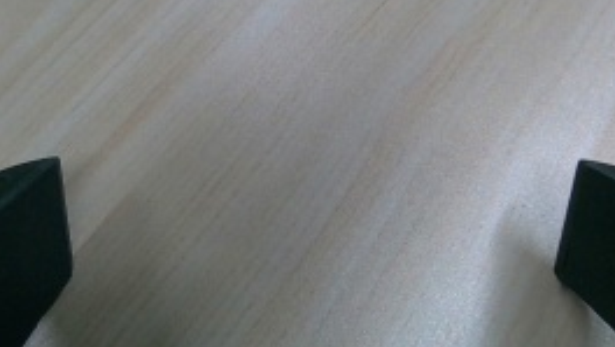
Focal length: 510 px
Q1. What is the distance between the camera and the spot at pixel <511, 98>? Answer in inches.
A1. 4.7 inches, roughly.

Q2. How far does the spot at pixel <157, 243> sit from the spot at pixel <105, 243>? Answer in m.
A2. That's roughly 0.010 meters.

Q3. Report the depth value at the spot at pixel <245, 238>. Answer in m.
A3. About 0.101 meters.

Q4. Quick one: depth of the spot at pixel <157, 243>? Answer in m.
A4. Around 0.099 meters.

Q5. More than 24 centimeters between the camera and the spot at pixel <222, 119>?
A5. No.

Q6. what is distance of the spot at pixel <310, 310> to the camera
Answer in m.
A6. Around 0.097 meters.

